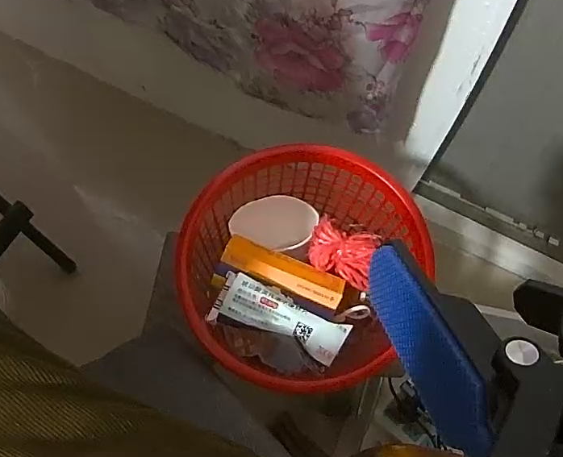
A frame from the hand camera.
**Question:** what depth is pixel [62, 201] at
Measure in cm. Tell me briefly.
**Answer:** In camera coordinates, pixel [62, 201] has a depth of 90.5 cm.

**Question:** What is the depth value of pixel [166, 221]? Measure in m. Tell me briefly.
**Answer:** Pixel [166, 221] is at a depth of 0.908 m.

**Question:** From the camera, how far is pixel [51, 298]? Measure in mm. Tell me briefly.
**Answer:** The camera sees pixel [51, 298] at a depth of 823 mm.

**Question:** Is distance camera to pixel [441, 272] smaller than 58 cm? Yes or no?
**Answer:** No.

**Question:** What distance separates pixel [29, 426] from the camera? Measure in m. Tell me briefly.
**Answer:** The distance from the camera to pixel [29, 426] is 0.161 m.

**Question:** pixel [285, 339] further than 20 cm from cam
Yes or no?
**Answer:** Yes.

